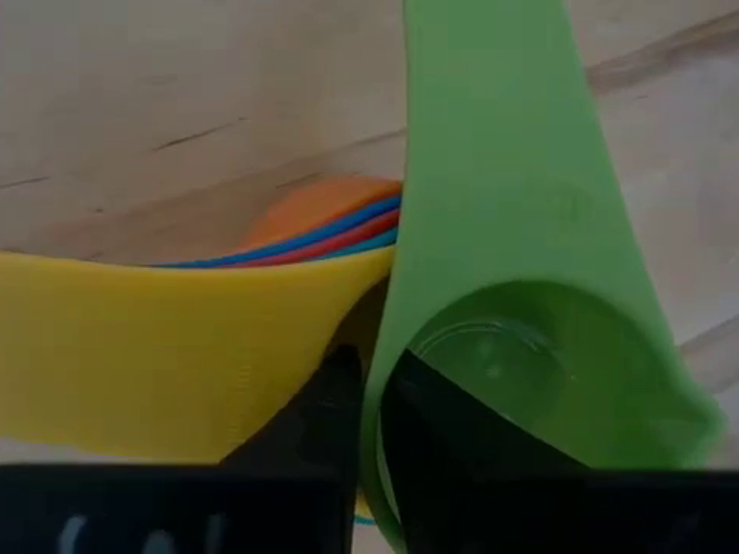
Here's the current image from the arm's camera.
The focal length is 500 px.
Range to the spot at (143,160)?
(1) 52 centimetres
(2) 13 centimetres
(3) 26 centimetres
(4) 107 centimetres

2

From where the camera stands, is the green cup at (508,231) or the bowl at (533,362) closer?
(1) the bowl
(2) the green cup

2

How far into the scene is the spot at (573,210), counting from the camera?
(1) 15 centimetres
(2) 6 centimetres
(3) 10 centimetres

3

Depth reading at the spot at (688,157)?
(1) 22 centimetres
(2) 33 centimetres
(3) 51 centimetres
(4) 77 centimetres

1

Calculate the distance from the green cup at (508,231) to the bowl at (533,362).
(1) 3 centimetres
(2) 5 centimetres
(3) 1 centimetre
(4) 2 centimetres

2

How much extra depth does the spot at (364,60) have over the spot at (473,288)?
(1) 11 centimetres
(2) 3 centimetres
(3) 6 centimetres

3

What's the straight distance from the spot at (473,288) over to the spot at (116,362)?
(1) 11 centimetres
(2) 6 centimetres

2

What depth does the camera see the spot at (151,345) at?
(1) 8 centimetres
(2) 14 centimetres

1

